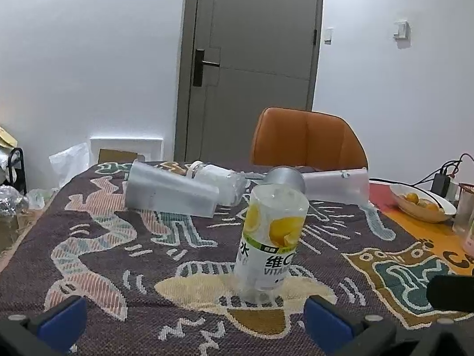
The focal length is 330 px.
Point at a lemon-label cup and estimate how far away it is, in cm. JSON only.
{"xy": [268, 243], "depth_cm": 32.2}
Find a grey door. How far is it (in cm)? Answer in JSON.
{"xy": [251, 34], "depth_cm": 176.4}
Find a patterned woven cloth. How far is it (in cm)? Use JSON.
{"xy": [119, 260], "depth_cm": 42.1}
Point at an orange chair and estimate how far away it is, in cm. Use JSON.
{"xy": [308, 138], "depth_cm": 113.9}
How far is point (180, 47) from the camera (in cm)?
176.0
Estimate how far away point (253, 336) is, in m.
0.323
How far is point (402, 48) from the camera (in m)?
1.080
